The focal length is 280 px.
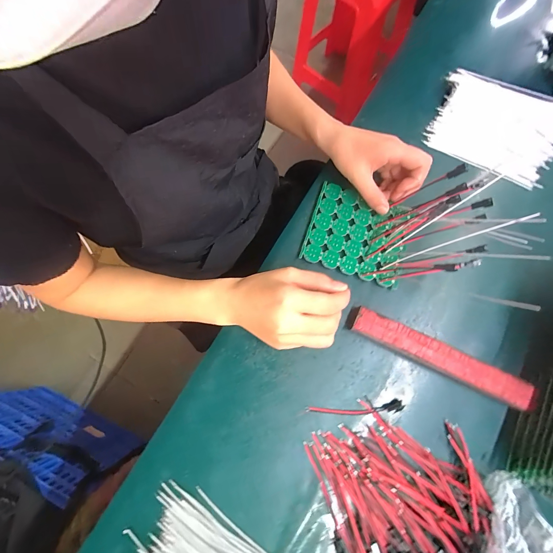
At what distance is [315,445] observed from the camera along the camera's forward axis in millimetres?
289

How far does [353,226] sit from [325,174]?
8.2 cm

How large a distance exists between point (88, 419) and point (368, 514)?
3.050ft

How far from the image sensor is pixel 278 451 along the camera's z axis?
0.289 meters

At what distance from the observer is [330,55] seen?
1334mm

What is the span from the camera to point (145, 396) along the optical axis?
3.114 ft

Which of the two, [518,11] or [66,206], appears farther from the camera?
[518,11]

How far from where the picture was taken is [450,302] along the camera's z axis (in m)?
0.340

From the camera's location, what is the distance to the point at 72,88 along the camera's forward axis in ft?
0.527

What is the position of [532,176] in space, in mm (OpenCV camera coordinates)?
(338, -132, 370)

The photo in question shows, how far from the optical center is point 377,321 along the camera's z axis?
12.18 inches

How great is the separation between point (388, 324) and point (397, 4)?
1319 millimetres

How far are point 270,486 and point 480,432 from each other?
0.226 meters

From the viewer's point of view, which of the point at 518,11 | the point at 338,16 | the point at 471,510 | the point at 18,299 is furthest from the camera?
the point at 338,16

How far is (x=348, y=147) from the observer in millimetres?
327

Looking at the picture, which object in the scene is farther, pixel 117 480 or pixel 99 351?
pixel 99 351

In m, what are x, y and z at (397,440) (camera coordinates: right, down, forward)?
(0.123, 0.166, 0.284)

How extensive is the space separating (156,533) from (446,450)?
0.971 ft

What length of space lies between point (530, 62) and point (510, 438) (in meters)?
0.542

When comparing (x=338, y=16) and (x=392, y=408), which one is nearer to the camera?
(x=392, y=408)

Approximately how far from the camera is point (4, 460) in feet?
1.876

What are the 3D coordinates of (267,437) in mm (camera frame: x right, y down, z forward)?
(-9, 168, 292)

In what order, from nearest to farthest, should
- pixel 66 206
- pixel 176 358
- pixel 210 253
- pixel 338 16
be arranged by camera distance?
pixel 66 206 < pixel 210 253 < pixel 176 358 < pixel 338 16
